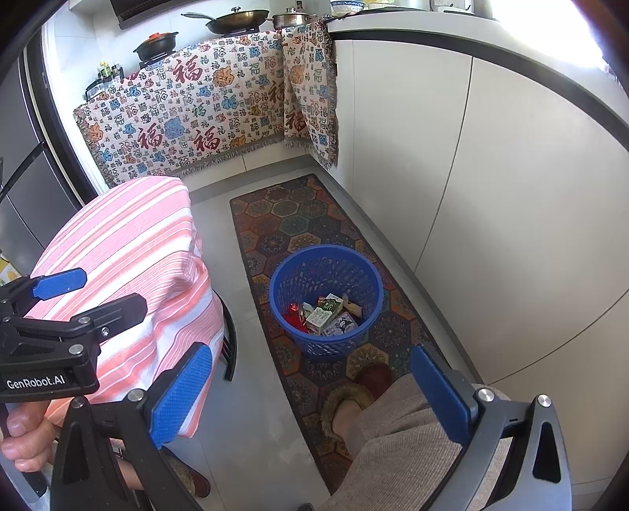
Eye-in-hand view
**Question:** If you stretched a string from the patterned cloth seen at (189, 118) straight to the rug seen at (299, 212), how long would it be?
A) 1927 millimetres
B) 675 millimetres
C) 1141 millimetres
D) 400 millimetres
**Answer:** B)

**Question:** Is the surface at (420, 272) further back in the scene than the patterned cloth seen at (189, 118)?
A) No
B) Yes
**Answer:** A)

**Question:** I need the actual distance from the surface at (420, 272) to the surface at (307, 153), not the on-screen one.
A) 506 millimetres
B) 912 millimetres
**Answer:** B)

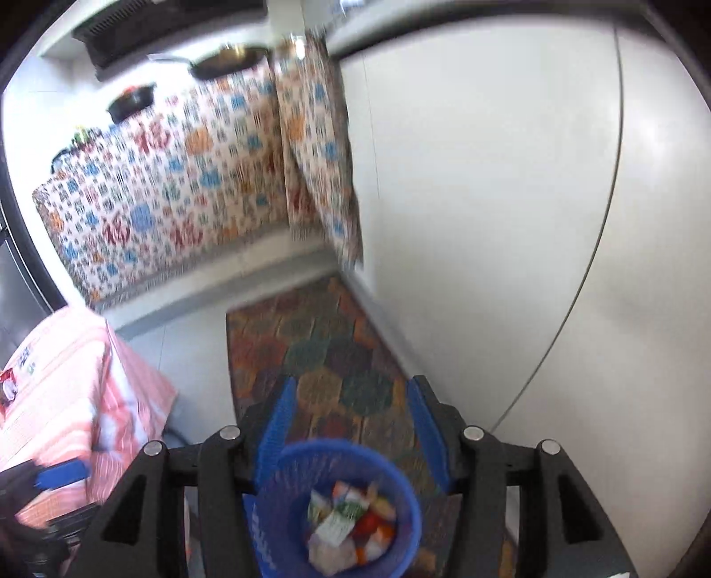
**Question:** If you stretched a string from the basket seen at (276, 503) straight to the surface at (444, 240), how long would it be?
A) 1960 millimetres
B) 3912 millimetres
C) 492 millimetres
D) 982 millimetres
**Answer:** C)

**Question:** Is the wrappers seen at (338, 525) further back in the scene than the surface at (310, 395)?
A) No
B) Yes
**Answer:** A)

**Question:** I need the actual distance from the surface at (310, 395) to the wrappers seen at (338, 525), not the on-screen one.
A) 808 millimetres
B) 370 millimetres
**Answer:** B)

